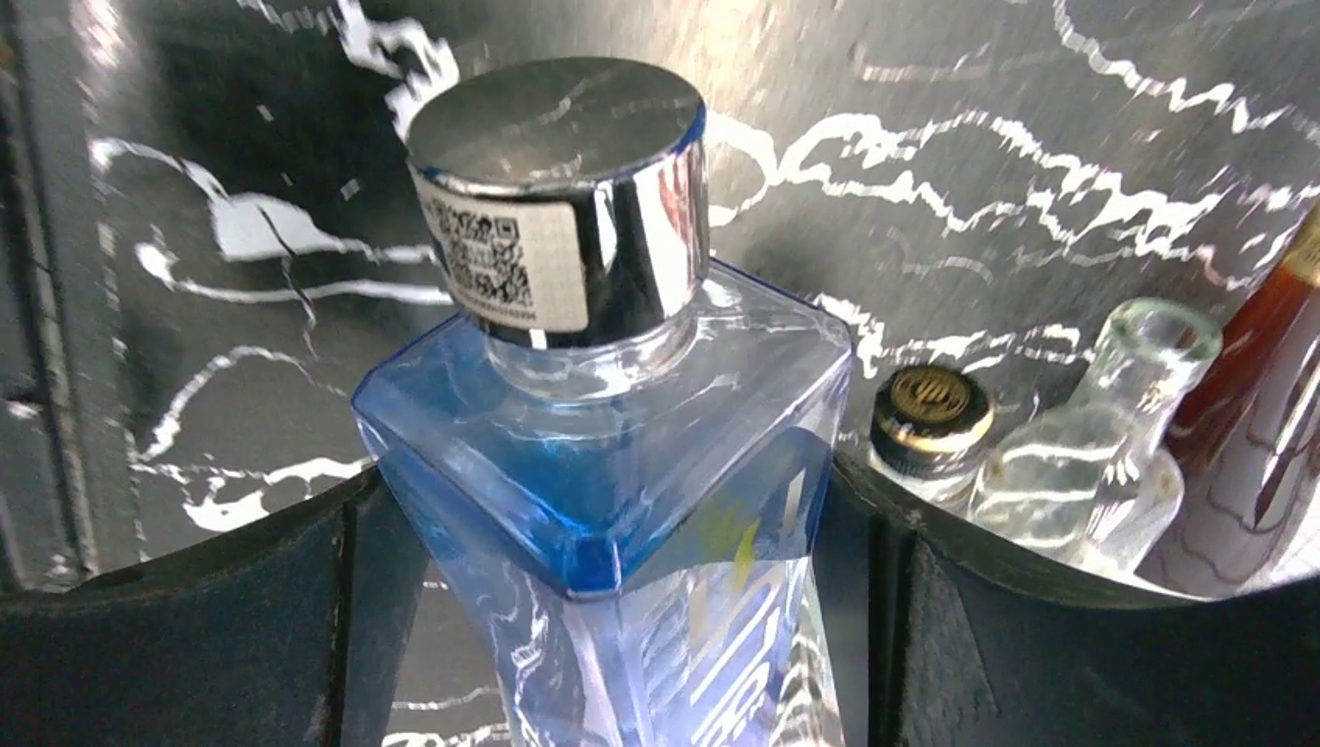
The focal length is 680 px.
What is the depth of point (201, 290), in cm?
13.3
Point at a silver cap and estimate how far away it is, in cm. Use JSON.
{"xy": [556, 156], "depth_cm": 7.1}
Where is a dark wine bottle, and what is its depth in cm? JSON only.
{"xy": [1244, 431], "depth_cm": 26.9}
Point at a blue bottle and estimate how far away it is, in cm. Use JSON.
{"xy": [598, 424], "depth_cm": 8.9}
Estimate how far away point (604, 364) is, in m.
0.086
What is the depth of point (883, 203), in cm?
18.6
